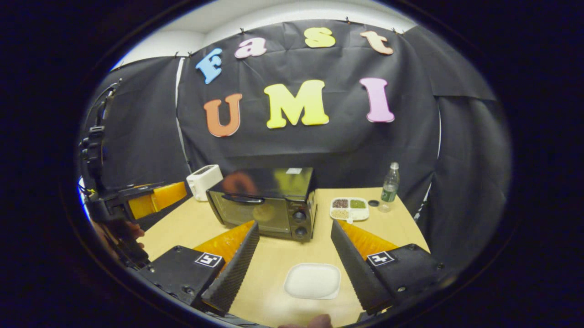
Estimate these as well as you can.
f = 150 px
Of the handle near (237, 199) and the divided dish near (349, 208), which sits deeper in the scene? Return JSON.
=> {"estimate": "divided dish"}
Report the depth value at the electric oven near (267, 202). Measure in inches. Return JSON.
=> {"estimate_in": 15.3}
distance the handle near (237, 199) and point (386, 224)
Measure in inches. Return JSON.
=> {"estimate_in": 20.5}
